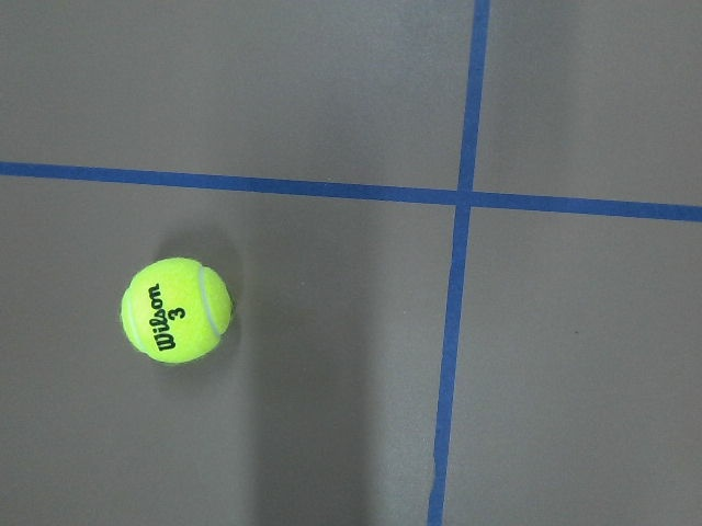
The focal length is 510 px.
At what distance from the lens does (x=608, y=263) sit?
1.099 ft

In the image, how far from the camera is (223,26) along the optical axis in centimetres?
36.0

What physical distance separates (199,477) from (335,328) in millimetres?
154

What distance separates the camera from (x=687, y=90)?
12.76 inches

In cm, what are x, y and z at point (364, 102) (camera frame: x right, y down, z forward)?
(0.9, -11.0, 35.0)

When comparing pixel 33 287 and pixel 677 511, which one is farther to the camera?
pixel 33 287

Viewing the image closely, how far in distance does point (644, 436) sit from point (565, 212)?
15.9 centimetres

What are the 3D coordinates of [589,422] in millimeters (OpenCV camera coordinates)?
(161, 109, 341)

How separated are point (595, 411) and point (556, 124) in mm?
194

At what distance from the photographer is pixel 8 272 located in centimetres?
38.8

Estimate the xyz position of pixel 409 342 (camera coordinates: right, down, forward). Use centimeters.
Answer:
(4.1, 5.7, 35.4)

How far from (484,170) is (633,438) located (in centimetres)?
20.6

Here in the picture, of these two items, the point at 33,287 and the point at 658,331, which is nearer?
the point at 658,331

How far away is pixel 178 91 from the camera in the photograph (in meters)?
0.366

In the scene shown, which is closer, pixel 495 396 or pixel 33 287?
pixel 495 396

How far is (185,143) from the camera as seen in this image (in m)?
0.367

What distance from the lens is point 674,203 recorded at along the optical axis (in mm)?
328

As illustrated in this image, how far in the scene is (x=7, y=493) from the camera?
0.397 meters

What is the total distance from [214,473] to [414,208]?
24.4cm

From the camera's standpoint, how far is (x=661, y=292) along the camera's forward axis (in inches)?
13.06

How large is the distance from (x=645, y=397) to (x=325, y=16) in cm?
33.7
